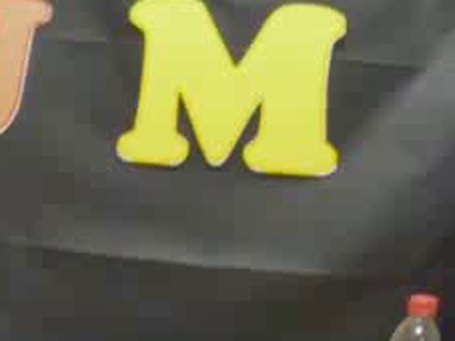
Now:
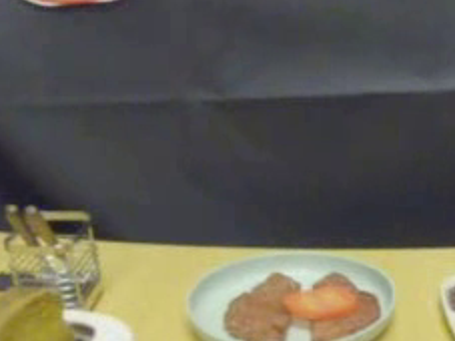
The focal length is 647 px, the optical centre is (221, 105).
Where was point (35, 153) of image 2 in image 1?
out of view
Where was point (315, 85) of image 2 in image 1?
[107, 244]
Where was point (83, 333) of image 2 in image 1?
out of view
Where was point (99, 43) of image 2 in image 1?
out of view
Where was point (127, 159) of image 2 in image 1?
out of view
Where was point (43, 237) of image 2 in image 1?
out of view
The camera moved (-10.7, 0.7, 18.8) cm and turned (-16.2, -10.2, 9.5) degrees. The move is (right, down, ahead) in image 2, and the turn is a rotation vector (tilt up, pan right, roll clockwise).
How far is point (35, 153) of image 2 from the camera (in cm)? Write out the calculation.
In image 1: out of view, so can't triangulate
Depth by eye ≈ 97.1 cm
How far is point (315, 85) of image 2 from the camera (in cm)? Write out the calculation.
In image 1: (107, 244)
Lens distortion: too large to triangulate
Depth by eye ≈ 88.2 cm
